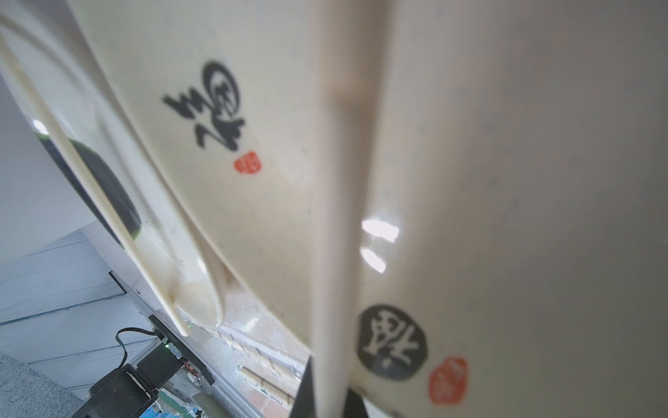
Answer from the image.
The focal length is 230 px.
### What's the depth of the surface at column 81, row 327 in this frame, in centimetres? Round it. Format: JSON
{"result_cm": 57}

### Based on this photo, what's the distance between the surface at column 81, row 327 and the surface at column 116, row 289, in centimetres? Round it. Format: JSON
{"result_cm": 10}

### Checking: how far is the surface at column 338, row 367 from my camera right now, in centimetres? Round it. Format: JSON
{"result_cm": 8}

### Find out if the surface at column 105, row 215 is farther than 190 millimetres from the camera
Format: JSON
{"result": false}

